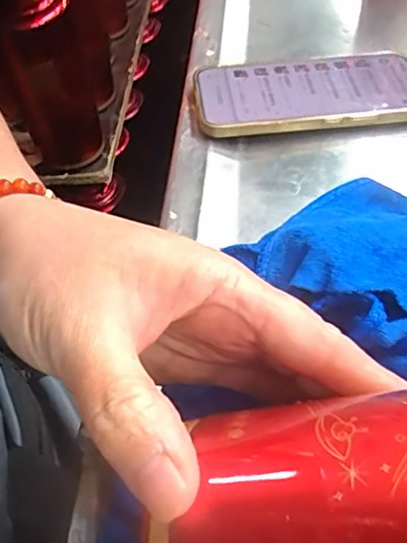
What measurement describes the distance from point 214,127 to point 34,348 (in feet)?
0.83

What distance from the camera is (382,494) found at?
0.12 m

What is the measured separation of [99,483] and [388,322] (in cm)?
13.5

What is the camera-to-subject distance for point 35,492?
0.920ft

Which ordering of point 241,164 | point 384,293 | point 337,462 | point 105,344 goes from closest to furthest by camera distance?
1. point 337,462
2. point 105,344
3. point 384,293
4. point 241,164

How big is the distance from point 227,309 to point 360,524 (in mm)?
78

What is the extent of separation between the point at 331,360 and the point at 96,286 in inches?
3.01

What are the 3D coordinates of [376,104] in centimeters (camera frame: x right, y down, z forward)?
(11.8, -11.3, 38.5)

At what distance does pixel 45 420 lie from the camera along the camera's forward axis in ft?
1.10

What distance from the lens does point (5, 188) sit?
204 mm

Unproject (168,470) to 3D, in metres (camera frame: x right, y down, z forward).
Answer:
(-0.008, 0.048, 0.131)

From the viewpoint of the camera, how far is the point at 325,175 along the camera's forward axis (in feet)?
1.18

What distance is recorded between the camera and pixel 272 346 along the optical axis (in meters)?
0.18

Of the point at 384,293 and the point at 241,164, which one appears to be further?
the point at 241,164

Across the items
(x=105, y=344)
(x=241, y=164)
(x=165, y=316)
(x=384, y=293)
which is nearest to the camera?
(x=105, y=344)

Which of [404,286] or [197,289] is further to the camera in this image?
[404,286]

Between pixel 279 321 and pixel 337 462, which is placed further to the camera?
pixel 279 321

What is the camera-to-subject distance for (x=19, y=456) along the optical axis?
0.945 feet

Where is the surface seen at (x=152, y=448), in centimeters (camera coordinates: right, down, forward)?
(-1.3, 4.4, 13.5)

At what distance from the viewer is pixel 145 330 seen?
0.569 feet

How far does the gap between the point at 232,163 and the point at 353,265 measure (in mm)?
148

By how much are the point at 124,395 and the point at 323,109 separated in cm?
29.5

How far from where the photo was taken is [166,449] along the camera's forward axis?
0.14m
